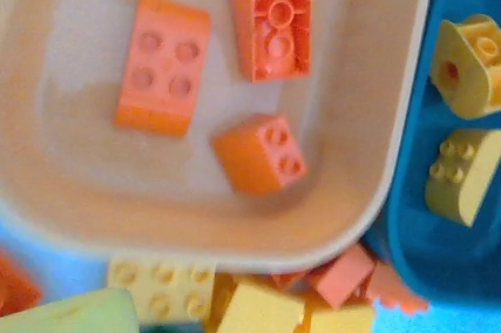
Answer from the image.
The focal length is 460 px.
which is closer to the gripper's fingertips, the yellow lego near (461, 176) or the orange lego near (171, 31)? give the object's name.
orange lego

Toward which side of the frame must the yellow lego near (461, 176) be moved to get to the orange brick near (261, 156)? Say left or right.
left

Which way, up or down in the image, would the orange lego near (171, 31) have to slide to end up at the orange brick near (261, 156)?
down

